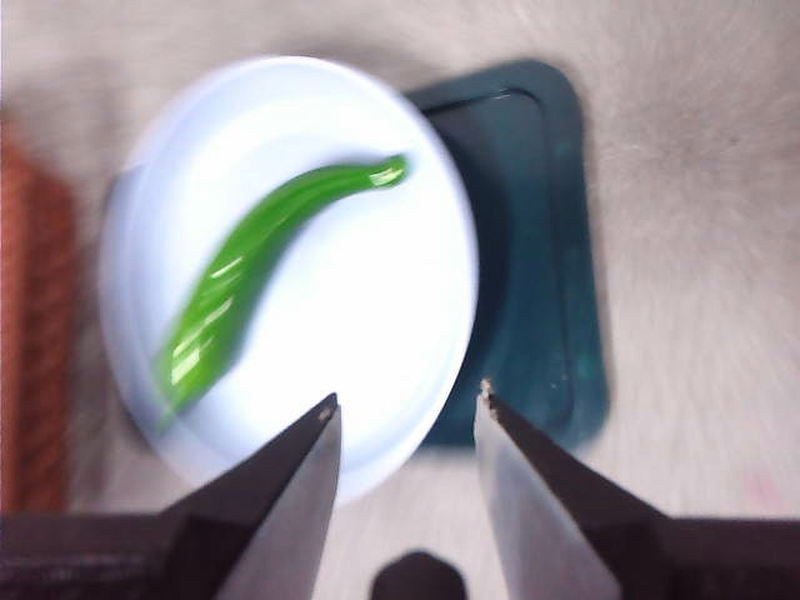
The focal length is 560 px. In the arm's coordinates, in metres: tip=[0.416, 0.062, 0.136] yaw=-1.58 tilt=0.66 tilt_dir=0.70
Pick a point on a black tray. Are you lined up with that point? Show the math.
Black tray: pixel (506, 119)
Going straight down, the gripper lands at: (541, 401)
Gap right in the picture ≈ -0.009 m
Gap up in the picture ≈ 0.115 m
Picture right, in the arm's axes = (cos(yaw), sin(yaw)) = (cos(-1.58), sin(-1.58)) = (-0.009, -1.000)
Picture up, in the arm's axes = (-sin(yaw), cos(yaw)) = (1.000, -0.009)
Move = gap right · picture right + gap up · picture up = -0.009 · (-0.009, -1.000) + 0.115 · (1.000, -0.009) = (0.115, 0.008) m
Goal = tip + move = (0.416, 0.062) + (0.115, 0.008) = (0.531, 0.070) m
Distance to move = √(0.115² + 0.008²) = 0.115 m
Lined up (within 0.02 m)? 0.115 ≥ 0.02, so no
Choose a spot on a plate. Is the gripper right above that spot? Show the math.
Plate: pixel (365, 313)
Going straight down, the gripper lands at: (541, 401)
Gap right in the picture ≈ -0.079 m
Gap up in the picture ≈ 0.037 m
Picture right, in the arm's axes = (cos(yaw), sin(yaw)) = (cos(-1.58), sin(-1.58)) = (-0.009, -1.000)
Picture up, in the arm's axes = (-sin(yaw), cos(yaw)) = (1.000, -0.009)
Move = gap right · picture right + gap up · picture up = -0.079 · (-0.009, -1.000) + 0.037 · (1.000, -0.009) = (0.038, 0.079) m
Goal = tip + move = (0.416, 0.062) + (0.038, 0.079) = (0.454, 0.141) m
Distance to move = √(0.038² + 0.079²) = 0.088 m
Lined up (within 0.02 m)? 0.088 ≥ 0.02, so no
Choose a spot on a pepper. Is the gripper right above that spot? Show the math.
Pepper: pixel (201, 350)
Going straight down, the gripper lands at: (541, 401)
Gap right in the picture ≈ -0.154 m
Gap up in the picture ≈ 0.020 m
Picture right, in the arm's axes = (cos(yaw), sin(yaw)) = (cos(-1.58), sin(-1.58)) = (-0.009, -1.000)
Picture up, in the arm's axes = (-sin(yaw), cos(yaw)) = (1.000, -0.009)
Move = gap right · picture right + gap up · picture up = -0.154 · (-0.009, -1.000) + 0.020 · (1.000, -0.009) = (0.021, 0.154) m
Goal = tip + move = (0.416, 0.062) + (0.021, 0.154) = (0.437, 0.216) m
Distance to move = √(0.021² + 0.154²) = 0.155 m
Lined up (within 0.02 m)? 0.155 ≥ 0.02, so no
